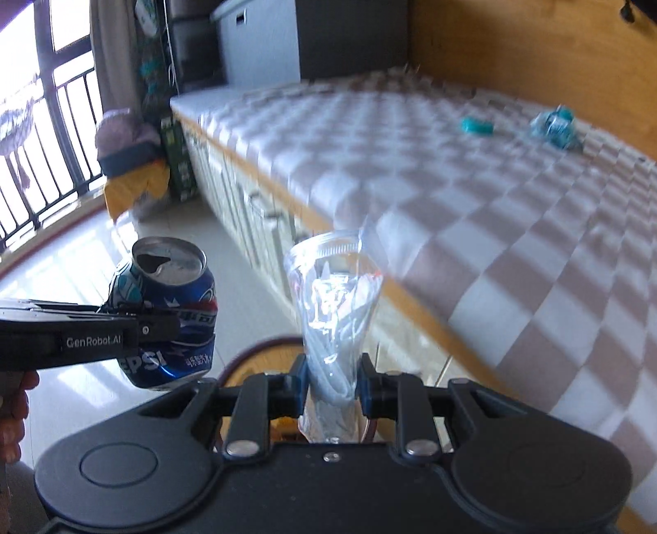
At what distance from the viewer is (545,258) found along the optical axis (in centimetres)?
17.0

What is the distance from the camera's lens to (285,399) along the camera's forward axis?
8.9cm

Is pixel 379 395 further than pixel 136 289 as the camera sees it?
No

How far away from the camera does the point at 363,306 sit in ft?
0.38

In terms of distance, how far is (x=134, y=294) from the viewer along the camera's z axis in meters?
0.15

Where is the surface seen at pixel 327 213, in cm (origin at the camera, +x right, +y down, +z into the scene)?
(-0.6, -5.8, 24.7)

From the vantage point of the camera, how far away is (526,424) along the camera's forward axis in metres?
0.06

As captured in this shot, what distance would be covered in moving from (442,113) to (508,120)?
0.452 ft

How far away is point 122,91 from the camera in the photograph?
1.14 metres

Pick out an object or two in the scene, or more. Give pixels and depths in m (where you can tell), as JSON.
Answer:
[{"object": "crumpled teal wrapper", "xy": [554, 130], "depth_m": 0.330}, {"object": "checkered bench cover", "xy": [472, 197], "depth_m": 0.226}, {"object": "clear plastic bag", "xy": [335, 312]}, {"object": "teal cap", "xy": [476, 125], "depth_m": 0.361}, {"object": "balcony railing", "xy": [45, 136]}]

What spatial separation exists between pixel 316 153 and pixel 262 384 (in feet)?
0.87

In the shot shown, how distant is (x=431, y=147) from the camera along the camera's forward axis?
1.011 feet

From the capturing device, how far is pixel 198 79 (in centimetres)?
100.6

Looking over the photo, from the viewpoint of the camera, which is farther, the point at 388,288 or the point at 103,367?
the point at 103,367

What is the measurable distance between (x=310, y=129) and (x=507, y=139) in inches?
11.18

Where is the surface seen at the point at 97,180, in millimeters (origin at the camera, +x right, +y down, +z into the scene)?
(-1549, -677, 1451)

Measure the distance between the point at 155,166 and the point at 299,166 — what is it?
1263mm

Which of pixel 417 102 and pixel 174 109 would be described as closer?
pixel 417 102
